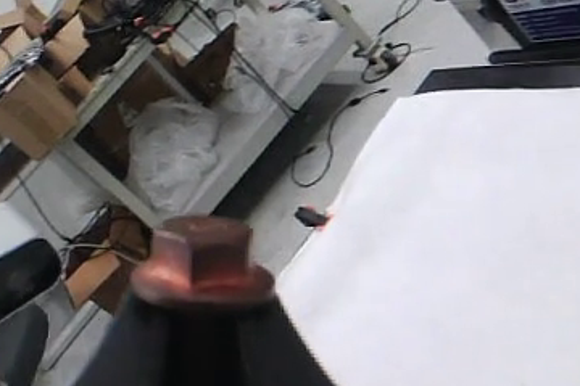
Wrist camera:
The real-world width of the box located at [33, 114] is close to 20.2cm.
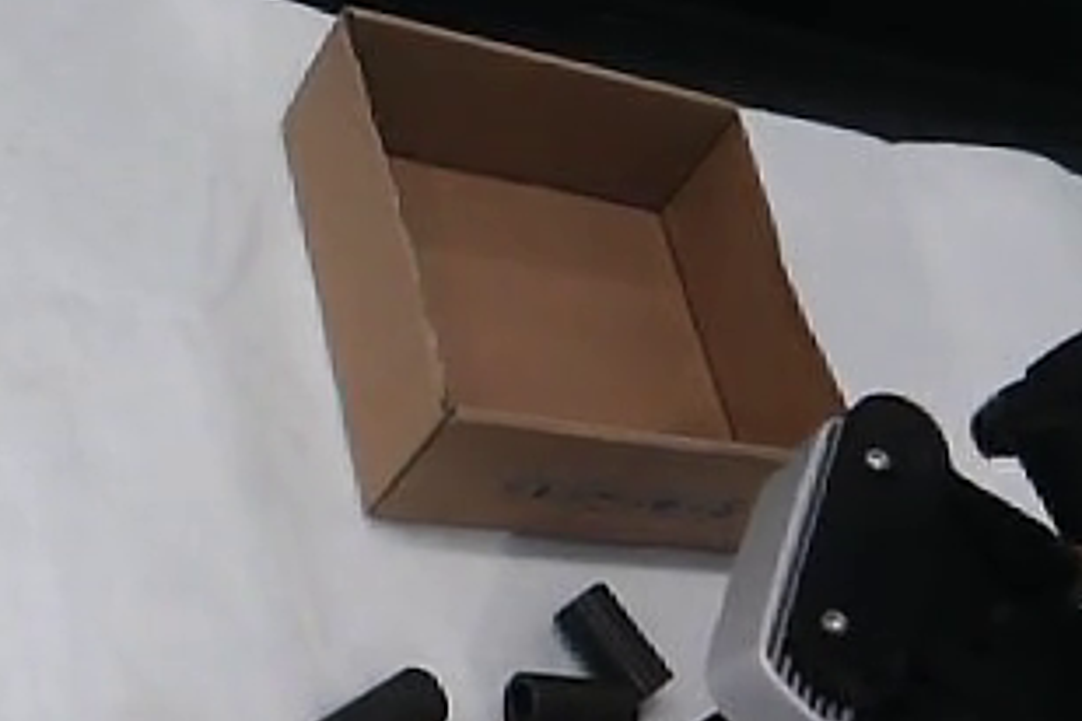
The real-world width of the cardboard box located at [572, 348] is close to 15.0cm.
